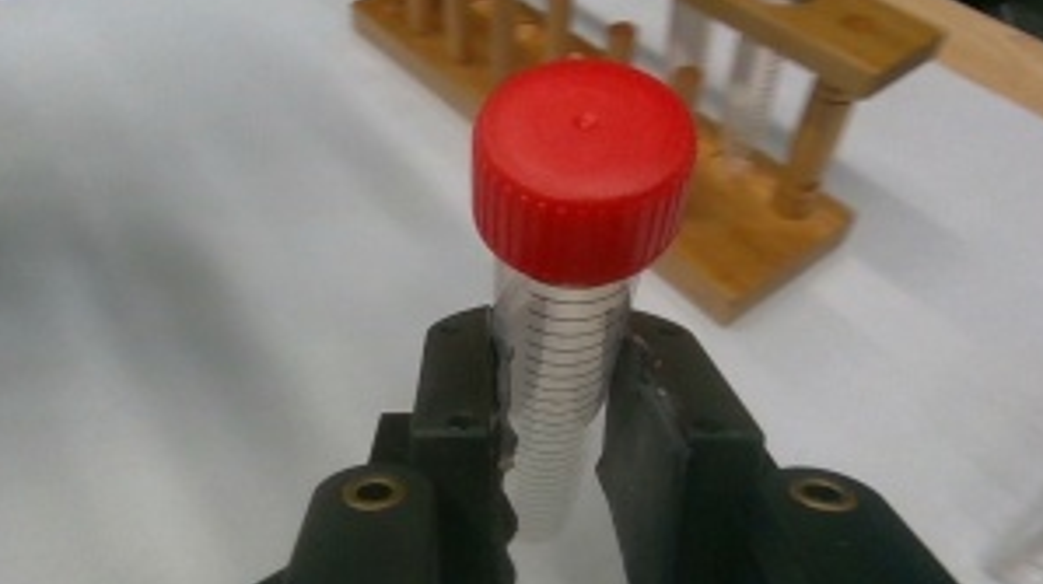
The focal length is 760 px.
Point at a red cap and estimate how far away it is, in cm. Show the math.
Location: (586, 127)
Edges: (584, 61), (584, 285)
Apparent span = 285 - 61 = 224 px
Physical span: about 1.8 cm
Distance = focal length * physical span / apparent span = 760 * 1.8 / 224 = 6.1 cm
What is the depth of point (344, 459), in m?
0.230
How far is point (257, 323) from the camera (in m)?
0.263
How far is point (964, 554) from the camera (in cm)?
21.0
